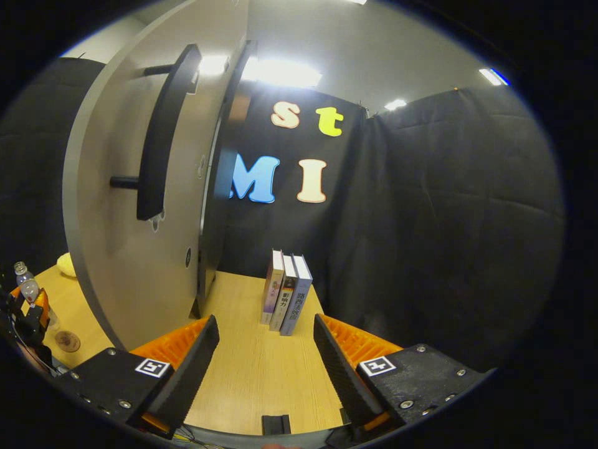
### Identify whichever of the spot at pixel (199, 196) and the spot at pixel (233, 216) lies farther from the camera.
The spot at pixel (233, 216).

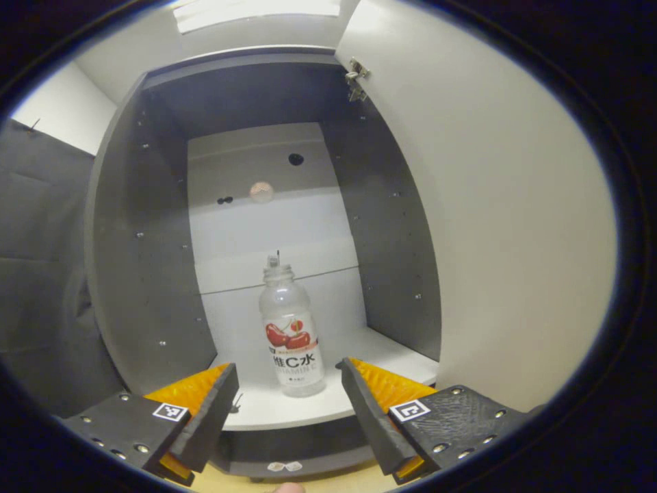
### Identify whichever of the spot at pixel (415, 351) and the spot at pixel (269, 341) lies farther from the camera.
The spot at pixel (415, 351).

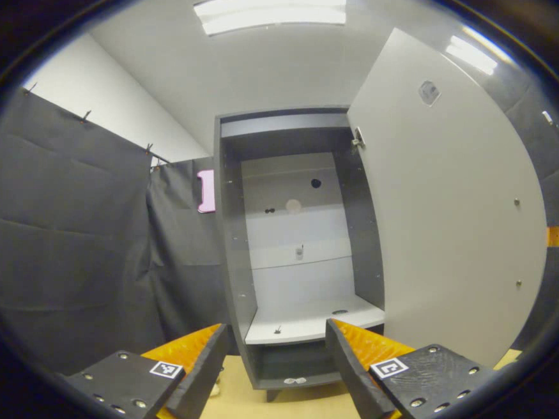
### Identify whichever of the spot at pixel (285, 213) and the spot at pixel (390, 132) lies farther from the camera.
The spot at pixel (285, 213).

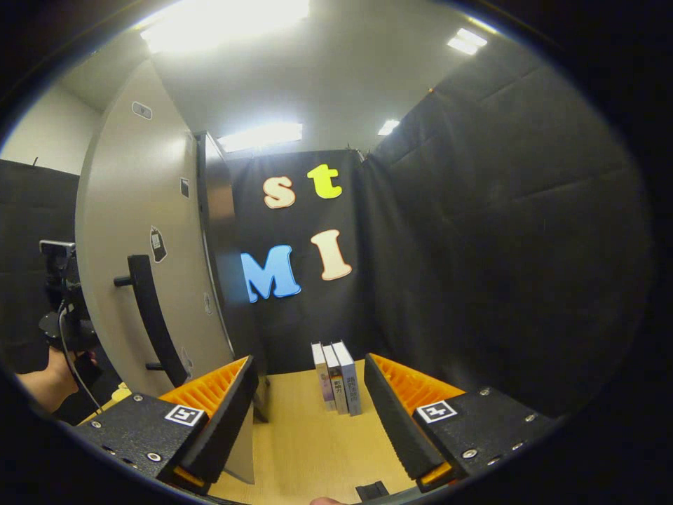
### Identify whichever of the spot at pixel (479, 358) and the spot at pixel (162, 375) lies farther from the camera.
The spot at pixel (479, 358).

